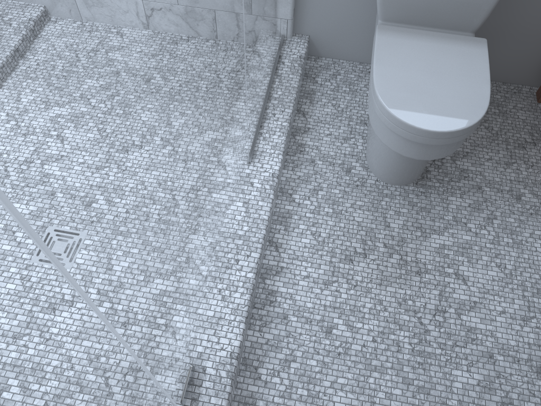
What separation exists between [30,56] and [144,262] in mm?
1491

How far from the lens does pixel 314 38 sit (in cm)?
207

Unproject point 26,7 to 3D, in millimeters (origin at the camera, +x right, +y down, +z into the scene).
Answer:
(-1349, -1078, 2587)

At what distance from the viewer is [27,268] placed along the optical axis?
81.7 inches

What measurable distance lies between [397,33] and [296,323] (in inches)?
39.0

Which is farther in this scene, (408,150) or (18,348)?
(18,348)

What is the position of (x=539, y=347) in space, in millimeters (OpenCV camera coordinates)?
(824, 442, 1438)

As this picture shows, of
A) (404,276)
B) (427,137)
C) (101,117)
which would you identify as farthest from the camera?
(101,117)

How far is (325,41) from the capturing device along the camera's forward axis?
2.07 meters

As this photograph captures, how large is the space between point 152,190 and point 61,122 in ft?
2.51

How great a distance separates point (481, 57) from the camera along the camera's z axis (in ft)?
4.82

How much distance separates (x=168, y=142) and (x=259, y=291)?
30.9 inches

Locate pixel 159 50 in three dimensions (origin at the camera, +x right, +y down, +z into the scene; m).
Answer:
(-0.53, -0.73, 2.25)

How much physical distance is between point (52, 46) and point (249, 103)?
3.66 feet

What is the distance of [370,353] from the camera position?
1.42m

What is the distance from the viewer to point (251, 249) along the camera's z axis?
1484 mm

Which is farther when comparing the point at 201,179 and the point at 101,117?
the point at 101,117

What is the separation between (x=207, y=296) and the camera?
5.91 feet

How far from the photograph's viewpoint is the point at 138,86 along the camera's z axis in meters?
2.18

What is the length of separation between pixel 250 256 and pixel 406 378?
23.1 inches

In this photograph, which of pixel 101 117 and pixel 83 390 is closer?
pixel 83 390

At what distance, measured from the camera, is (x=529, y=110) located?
6.51ft

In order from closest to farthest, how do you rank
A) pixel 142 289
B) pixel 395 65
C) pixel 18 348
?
pixel 395 65, pixel 142 289, pixel 18 348
